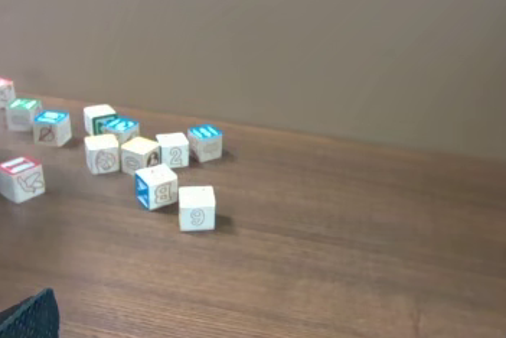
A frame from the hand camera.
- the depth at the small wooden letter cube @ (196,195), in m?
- ~0.417m
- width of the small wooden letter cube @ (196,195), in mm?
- ~31mm
